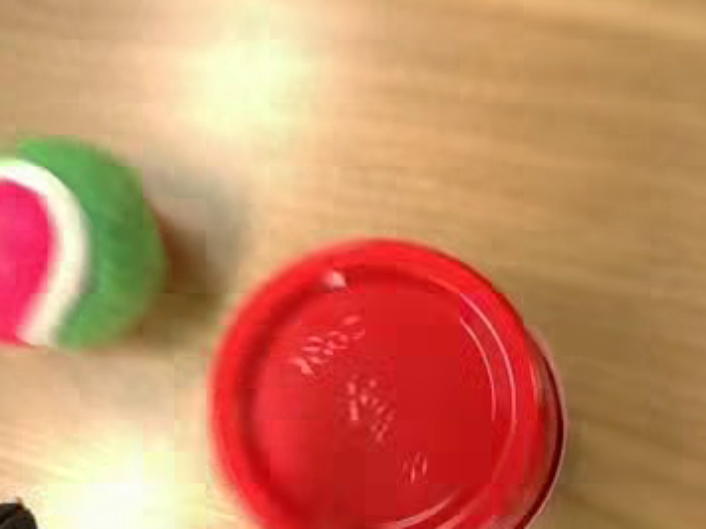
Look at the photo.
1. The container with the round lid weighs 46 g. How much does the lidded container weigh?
46 g
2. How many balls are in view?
There is one ball in view.
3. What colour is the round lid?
The round lid is red.
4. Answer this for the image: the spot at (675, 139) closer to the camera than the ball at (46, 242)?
no
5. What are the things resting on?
A wood-grain surface
